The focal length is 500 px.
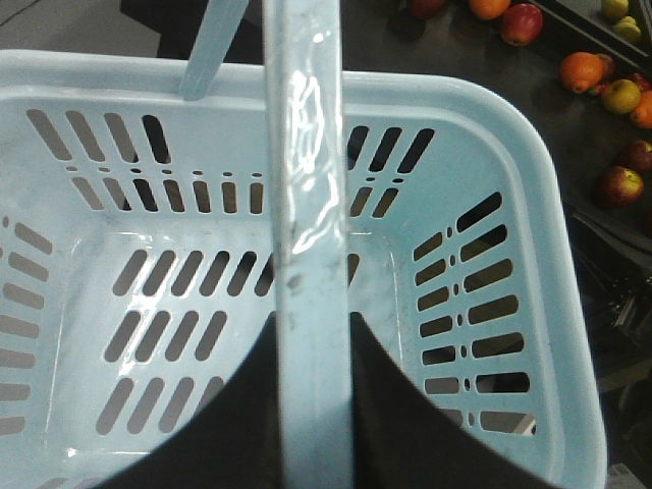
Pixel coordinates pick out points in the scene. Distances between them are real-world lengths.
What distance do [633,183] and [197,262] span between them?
0.97m

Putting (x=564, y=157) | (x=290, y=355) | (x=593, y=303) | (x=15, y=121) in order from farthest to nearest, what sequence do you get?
(x=564, y=157)
(x=593, y=303)
(x=15, y=121)
(x=290, y=355)

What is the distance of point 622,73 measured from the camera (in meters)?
1.33

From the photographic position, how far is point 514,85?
1128mm

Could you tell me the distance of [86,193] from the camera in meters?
0.30

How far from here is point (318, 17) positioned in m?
0.10

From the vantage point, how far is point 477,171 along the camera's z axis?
0.25 m

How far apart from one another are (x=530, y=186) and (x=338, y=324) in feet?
0.54

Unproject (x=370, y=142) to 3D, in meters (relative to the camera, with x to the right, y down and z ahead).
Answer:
(0.029, -0.042, 0.255)

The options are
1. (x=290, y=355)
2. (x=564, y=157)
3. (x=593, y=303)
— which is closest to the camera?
(x=290, y=355)

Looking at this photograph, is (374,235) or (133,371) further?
(374,235)

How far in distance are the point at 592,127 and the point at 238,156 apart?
3.740ft

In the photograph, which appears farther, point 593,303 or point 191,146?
point 593,303

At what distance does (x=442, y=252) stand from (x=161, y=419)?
19.3 centimetres

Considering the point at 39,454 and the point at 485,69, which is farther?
the point at 485,69

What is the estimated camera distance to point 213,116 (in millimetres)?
230

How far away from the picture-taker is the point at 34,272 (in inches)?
11.27

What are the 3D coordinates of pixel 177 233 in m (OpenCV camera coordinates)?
(-0.090, 0.006, 0.335)

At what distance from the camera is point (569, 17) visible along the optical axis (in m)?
1.36

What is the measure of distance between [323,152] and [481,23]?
1314 millimetres

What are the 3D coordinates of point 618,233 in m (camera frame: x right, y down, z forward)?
(0.253, 0.008, 0.420)

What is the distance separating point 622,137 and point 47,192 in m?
1.29

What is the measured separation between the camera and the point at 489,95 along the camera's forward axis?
0.22 meters
